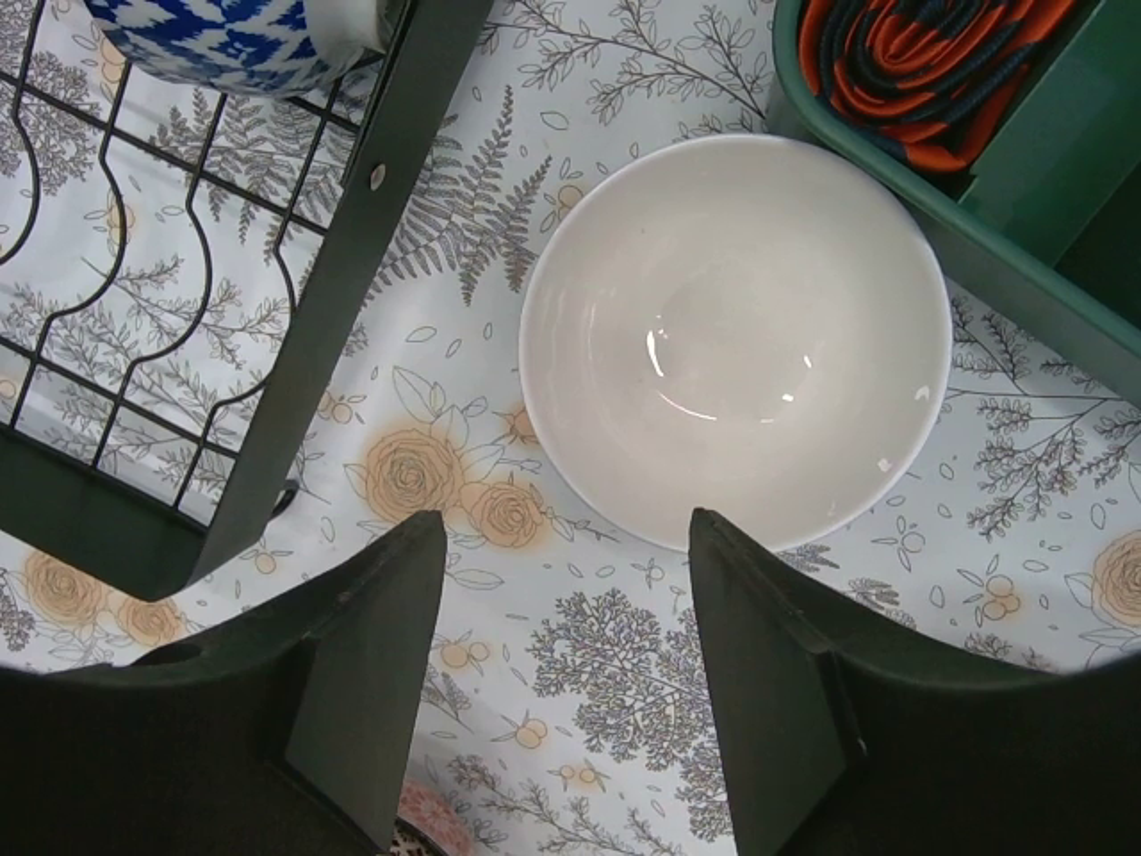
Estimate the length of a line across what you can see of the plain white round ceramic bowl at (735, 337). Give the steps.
Actual size ≈ 11.6 cm
Opposite edges: (521, 339), (950, 346)
Size in pixels = √((950 − 521)² + (346 − 339)²) = 429 px
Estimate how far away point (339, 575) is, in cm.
10.4
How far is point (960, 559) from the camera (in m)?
0.260
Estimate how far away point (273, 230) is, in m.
0.267
